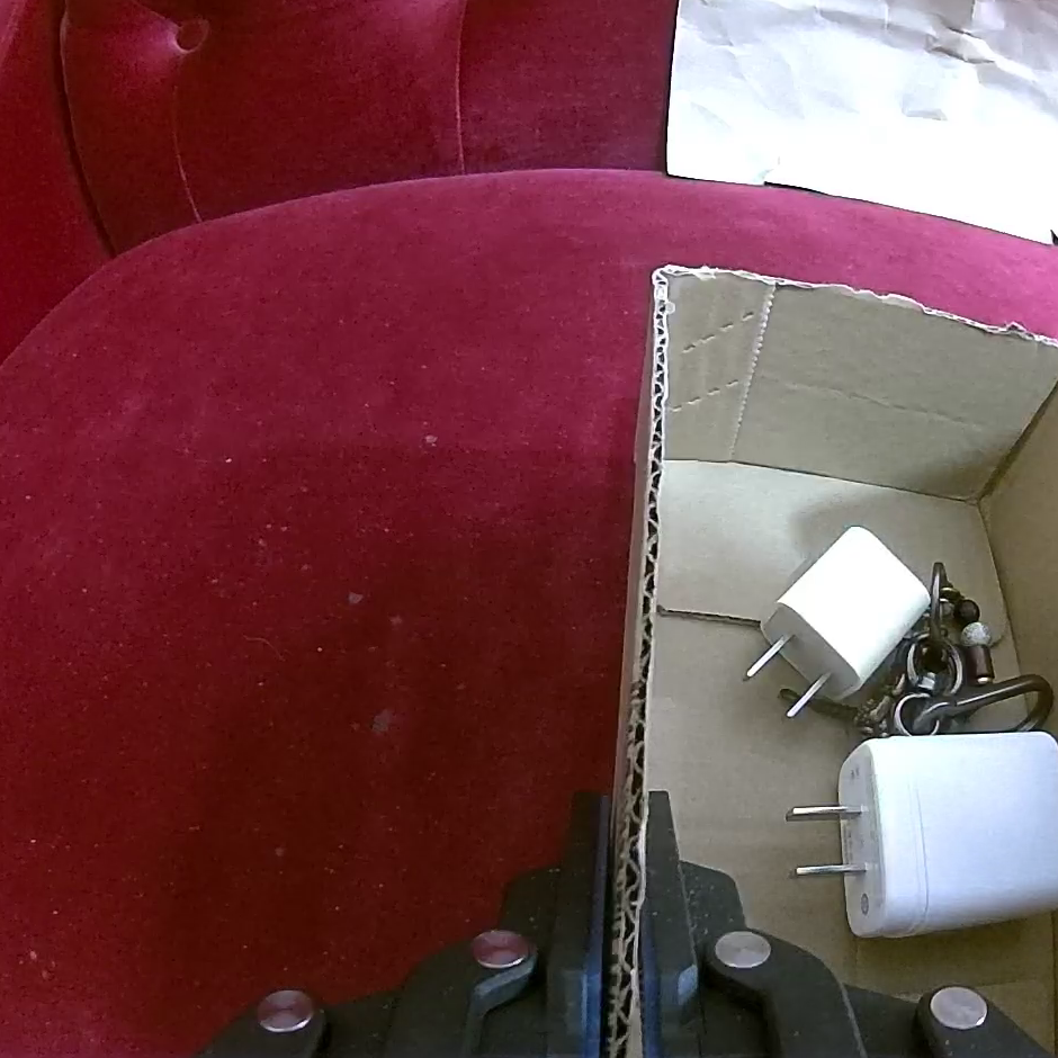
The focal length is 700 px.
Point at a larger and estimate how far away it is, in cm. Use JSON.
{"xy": [958, 834], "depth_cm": 12.6}
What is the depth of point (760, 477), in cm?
20.2
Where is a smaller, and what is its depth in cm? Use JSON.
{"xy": [842, 616], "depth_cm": 15.1}
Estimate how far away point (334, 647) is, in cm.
17.5
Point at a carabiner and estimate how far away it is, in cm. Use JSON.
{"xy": [947, 681], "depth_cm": 15.7}
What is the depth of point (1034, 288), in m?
0.284
